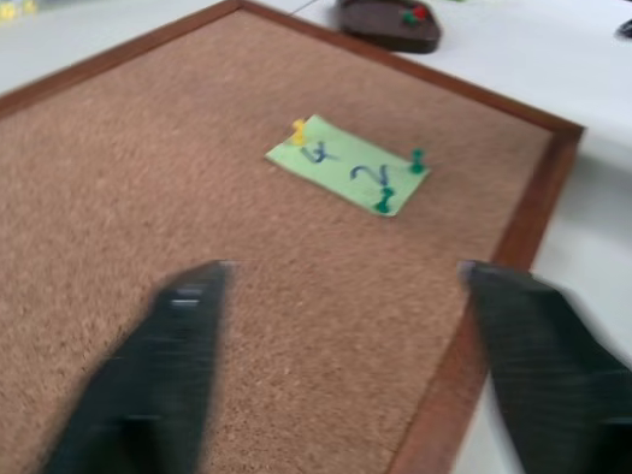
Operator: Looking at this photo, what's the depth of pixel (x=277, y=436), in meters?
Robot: 0.163 m.
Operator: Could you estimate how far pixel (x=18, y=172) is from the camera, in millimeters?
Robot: 231 mm.
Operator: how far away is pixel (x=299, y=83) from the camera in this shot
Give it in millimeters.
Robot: 326 mm.
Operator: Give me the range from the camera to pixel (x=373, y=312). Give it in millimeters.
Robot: 202 mm.
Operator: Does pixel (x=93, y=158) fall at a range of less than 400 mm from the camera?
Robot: Yes.
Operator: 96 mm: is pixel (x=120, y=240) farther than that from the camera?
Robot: Yes.
